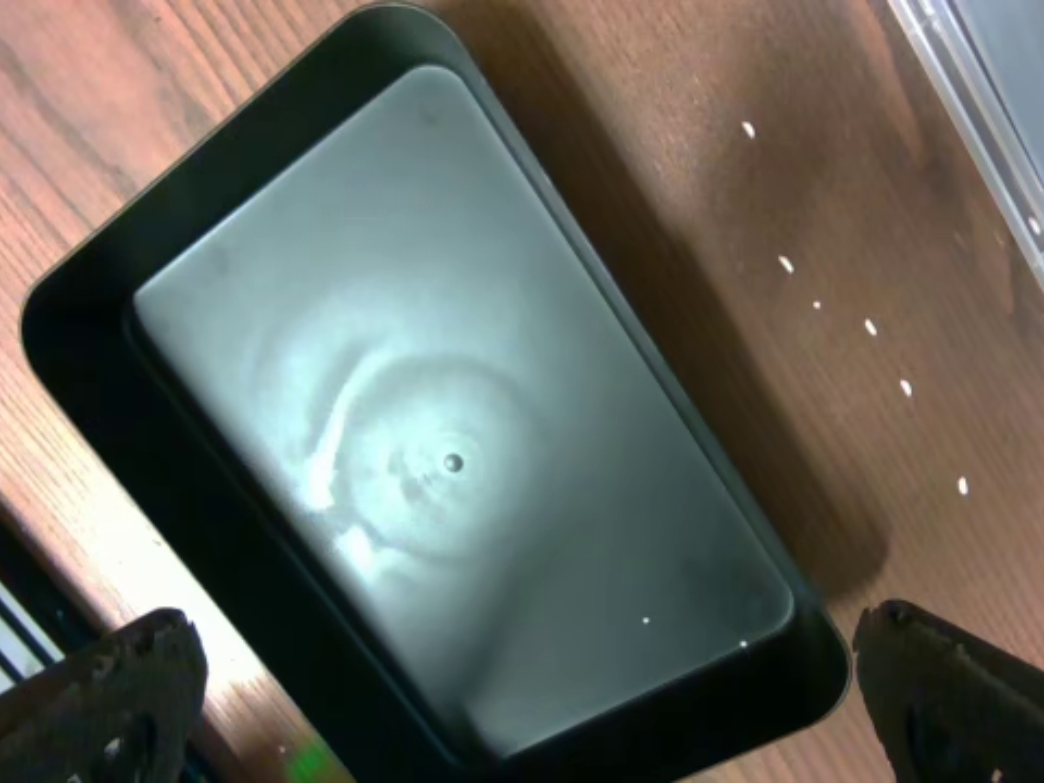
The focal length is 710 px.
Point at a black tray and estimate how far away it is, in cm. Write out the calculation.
Position in the image: (346, 359)
Edge pixels: (217, 602), (642, 330)
Size in pixels = √((642 - 217)² + (602 - 330)²) = 505 px
Actual size ≈ 18.6 cm
Distance = focal length · actual size / size in pixels = 710 · 18.6 / 505 = 26.2 cm
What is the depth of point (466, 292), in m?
0.257
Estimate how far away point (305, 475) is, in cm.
28.6
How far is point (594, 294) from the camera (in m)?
0.251
